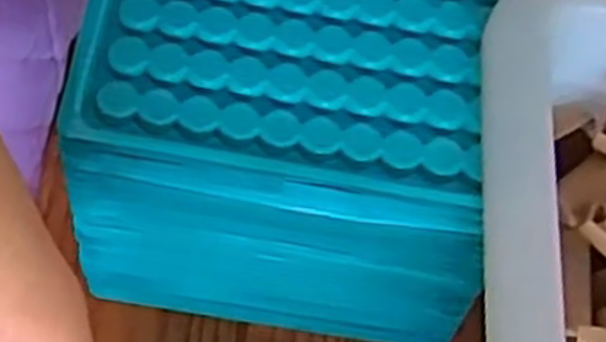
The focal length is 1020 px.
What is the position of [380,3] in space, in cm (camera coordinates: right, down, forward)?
(2.2, -4.9, 30.4)

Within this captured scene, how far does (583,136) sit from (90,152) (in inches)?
6.12

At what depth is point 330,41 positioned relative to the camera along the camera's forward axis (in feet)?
0.972

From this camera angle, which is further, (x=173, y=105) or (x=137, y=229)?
(x=137, y=229)

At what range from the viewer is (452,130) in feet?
0.945

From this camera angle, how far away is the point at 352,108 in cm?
28.7

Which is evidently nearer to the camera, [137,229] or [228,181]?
[228,181]

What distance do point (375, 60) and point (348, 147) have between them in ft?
0.098

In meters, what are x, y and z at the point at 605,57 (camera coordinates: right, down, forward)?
(0.089, -0.034, 0.311)

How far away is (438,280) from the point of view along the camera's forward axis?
0.313m

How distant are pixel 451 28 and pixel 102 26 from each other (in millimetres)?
102

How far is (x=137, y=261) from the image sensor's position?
0.334 meters

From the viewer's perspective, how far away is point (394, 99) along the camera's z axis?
290 millimetres

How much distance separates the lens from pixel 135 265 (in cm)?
33.7

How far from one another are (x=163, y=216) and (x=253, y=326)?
8.1cm

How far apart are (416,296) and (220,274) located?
0.209ft

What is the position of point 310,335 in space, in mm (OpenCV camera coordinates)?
(2, 59, 366)

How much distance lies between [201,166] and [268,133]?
21mm

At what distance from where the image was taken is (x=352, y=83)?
0.290 metres

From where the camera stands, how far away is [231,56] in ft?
0.956
